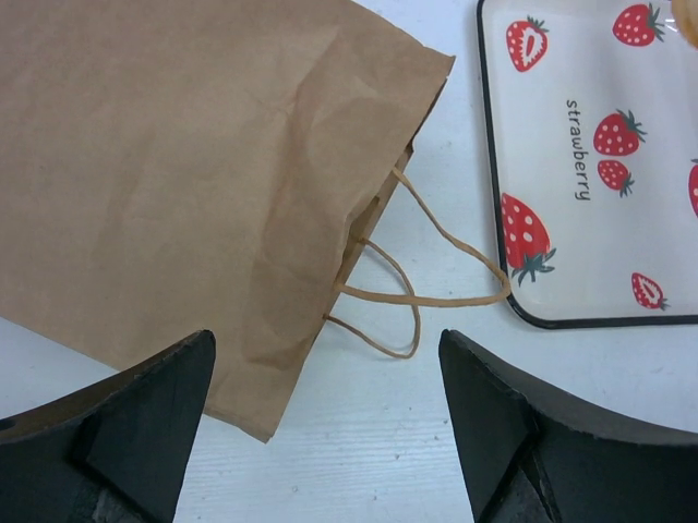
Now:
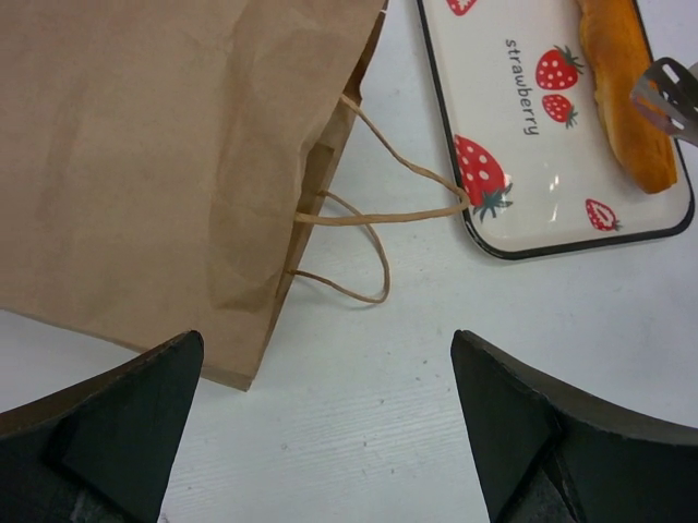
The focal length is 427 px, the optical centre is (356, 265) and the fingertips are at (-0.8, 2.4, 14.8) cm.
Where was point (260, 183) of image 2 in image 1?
[303, 247]
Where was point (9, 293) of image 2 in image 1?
[59, 327]
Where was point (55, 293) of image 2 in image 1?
[99, 332]
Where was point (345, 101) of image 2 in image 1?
[395, 174]
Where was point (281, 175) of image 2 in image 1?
[324, 243]
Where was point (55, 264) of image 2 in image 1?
[103, 304]
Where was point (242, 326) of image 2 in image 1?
[270, 382]
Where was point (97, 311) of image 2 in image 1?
[136, 353]
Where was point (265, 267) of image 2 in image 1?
[299, 329]
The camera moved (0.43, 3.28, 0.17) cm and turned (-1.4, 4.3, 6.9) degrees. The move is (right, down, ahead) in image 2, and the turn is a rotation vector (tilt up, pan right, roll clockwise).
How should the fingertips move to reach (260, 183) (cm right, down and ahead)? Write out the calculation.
In image 1: (303, 247)
Lens distortion: small
Without the rotation = (303, 247) rotated by (1.4, -4.3, -6.9) degrees = (268, 245)
Parallax in y = 245 - 183 = 62 px
Pixels from centre = 245 - 265 = -20 px
Depth = (focal length * move down - pixels from centre * move ahead) / parallax = (427 * 3.28 - (-20) * 0.17) / 62 = (1400.56 - (-3.4)) / 62 = 1403.96 / 62 = 22.6 cm
Right of the camera = (x - centre x) * depth / focal length = (260 - 356) * 22.6 / 427 = -5.1 cm
Down from the camera = (y - centre y) * depth / focal length = (183 - 265) * 22.6 / 427 = -4.3 cm
Offset = (right, down, depth) - fingertips = (-5.1, -4.3, 22.6) - (-0.8, 2.4, 14.8) = (-4.3, -6.7, 7.8) cm
Between the fingers? no
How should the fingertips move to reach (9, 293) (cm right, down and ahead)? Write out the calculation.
In image 1: (59, 327)
Lens distortion: small
Without the rotation = (59, 327) rotated by (1.4, -4.3, -6.9) degrees = (20, 359)
Parallax in y = 359 - 293 = 66 px
Pixels from centre = 359 - 265 = 94 px
Depth = (focal length * move down - pixels from centre * move ahead) / parallax = (427 * 3.28 - 94 * 0.17) / 66 = (1400.56 - 15.98) / 66 = 1384.58 / 66 = 21.0 cm
Right of the camera: about -17.3 cm
Down from the camera: about 1.4 cm
Offset = (right, down, depth) - fingertips = (-17.3, 1.4, 21.0) - (-0.8, 2.4, 14.8) = (-16.5, -1.0, 6.2) cm
Between the fingers? no
